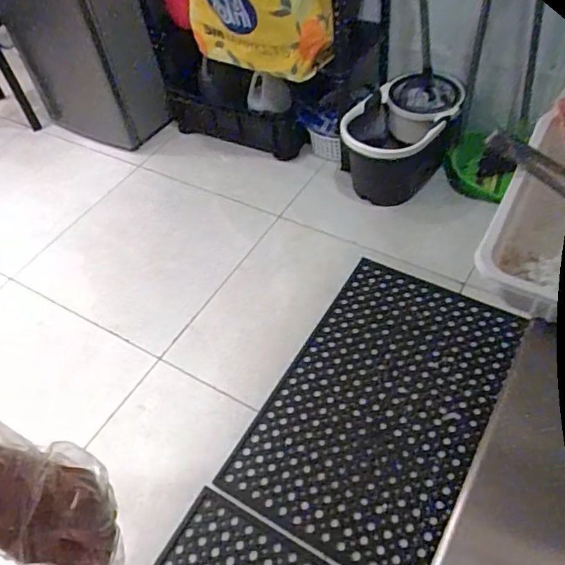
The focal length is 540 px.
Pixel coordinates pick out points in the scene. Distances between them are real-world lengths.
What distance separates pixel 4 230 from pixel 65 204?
0.214 m

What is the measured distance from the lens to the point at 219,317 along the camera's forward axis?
4.919 ft

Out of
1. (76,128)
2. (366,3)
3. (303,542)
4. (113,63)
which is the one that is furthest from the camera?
(76,128)

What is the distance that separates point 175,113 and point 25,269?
792 millimetres

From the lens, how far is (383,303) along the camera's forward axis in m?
1.456

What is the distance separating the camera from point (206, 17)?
1514 millimetres

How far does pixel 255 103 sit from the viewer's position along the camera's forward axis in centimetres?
179.9

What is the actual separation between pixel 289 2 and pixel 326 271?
0.705 meters

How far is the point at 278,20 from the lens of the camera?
1.408 m

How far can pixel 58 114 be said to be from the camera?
2.362 meters

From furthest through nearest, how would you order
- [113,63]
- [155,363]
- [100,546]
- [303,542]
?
[113,63], [155,363], [303,542], [100,546]

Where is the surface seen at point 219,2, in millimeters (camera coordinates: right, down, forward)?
(-165, -731, 1413)

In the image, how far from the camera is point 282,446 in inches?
48.19

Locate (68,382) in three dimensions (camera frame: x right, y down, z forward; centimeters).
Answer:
(-57.4, 26.9, 144.8)

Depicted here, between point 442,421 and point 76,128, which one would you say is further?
point 76,128

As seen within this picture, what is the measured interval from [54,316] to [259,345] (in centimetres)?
61.4

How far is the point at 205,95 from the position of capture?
6.196ft

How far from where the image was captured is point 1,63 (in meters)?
2.131

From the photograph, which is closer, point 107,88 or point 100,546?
point 100,546

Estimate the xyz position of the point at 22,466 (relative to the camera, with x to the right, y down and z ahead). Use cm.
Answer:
(-18.5, 13.1, 38.5)

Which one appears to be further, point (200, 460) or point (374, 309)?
point (374, 309)

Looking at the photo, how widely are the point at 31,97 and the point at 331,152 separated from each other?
1.282 meters

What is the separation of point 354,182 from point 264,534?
1.155m
